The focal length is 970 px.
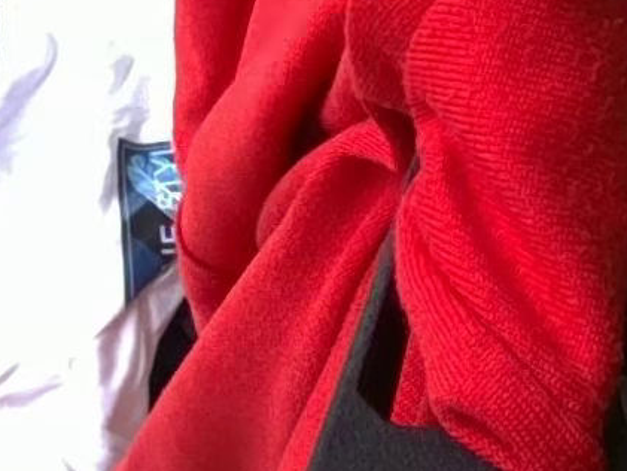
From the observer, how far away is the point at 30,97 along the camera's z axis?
0.689m

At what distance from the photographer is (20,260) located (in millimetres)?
655

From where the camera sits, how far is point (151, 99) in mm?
692

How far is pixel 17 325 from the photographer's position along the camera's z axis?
629 millimetres

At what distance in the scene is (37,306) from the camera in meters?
0.633

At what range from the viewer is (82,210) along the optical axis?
653 mm

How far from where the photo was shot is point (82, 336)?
2.042ft

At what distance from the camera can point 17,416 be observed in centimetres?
60.6
